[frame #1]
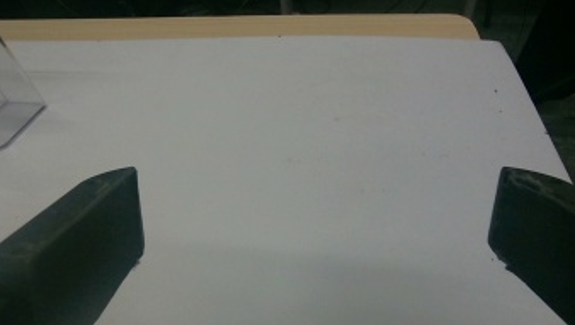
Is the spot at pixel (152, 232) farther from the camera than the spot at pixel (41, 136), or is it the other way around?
spot at pixel (41, 136)
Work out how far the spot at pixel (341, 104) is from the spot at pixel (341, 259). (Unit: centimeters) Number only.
13.1
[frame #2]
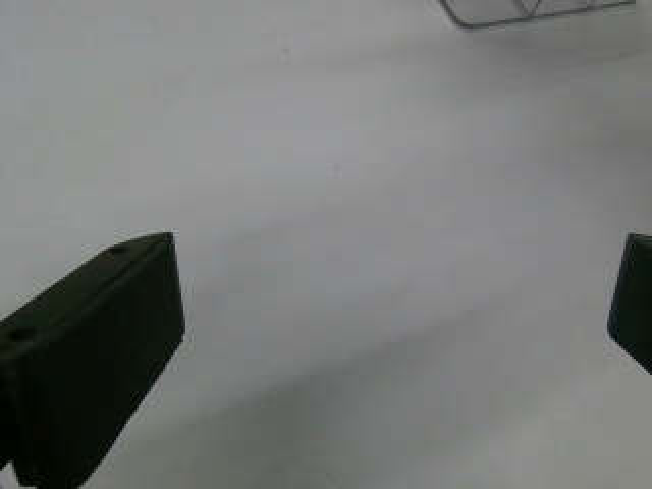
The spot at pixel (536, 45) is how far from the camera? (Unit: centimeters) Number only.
21.8
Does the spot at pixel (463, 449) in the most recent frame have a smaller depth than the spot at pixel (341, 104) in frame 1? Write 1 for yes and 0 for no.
1
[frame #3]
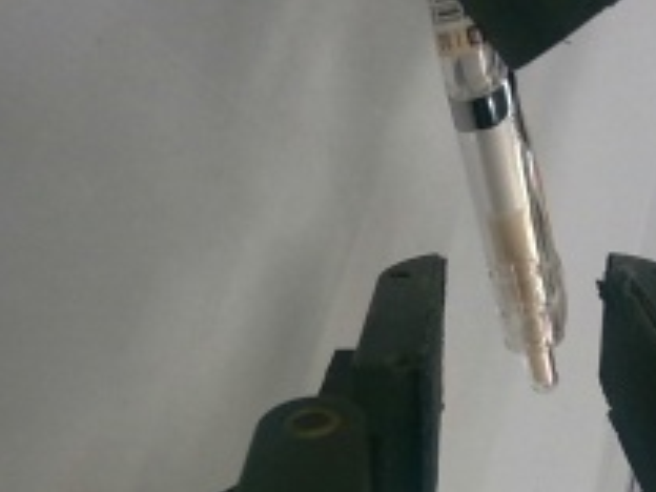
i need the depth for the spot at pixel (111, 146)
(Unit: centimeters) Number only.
11.5
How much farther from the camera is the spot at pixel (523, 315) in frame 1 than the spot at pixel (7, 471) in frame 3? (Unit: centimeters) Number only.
6.3
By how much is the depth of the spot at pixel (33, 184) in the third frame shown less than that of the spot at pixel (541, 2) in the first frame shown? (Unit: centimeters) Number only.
150.7
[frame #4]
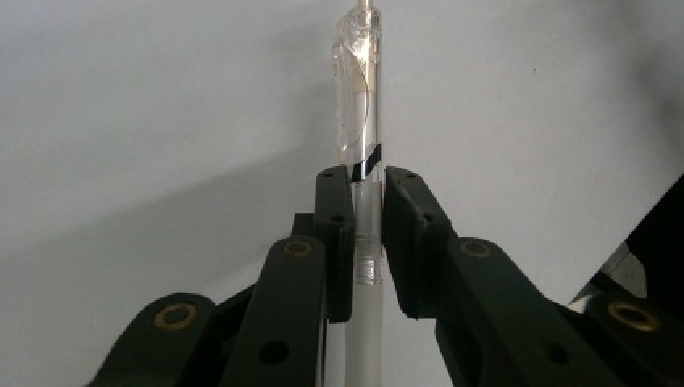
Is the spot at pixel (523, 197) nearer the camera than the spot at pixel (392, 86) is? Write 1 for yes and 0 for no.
0
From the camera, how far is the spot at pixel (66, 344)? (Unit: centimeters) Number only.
9.9
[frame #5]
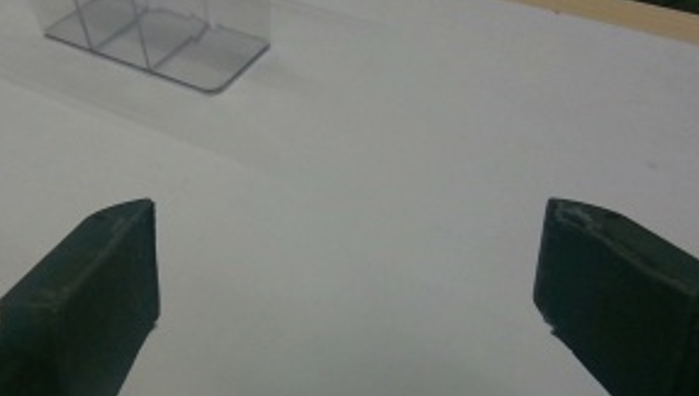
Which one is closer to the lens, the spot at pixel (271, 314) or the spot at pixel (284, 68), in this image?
spot at pixel (271, 314)
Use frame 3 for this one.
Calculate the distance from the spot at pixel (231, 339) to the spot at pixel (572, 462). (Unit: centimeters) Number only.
15.9
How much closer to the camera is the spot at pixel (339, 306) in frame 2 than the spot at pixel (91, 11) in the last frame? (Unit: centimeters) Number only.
10.9
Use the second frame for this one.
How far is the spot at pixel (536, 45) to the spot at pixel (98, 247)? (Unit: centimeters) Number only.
22.0
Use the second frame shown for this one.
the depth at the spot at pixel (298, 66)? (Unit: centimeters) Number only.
19.4
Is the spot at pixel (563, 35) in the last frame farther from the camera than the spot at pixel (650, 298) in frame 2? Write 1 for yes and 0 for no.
1
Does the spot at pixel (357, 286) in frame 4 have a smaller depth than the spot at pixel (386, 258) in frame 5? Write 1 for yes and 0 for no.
1
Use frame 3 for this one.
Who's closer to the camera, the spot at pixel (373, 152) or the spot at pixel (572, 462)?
spot at pixel (373, 152)
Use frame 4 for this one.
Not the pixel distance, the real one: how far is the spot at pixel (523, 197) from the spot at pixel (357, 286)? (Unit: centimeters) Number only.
13.2
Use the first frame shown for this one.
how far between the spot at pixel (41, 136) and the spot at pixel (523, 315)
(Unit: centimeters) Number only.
33.6
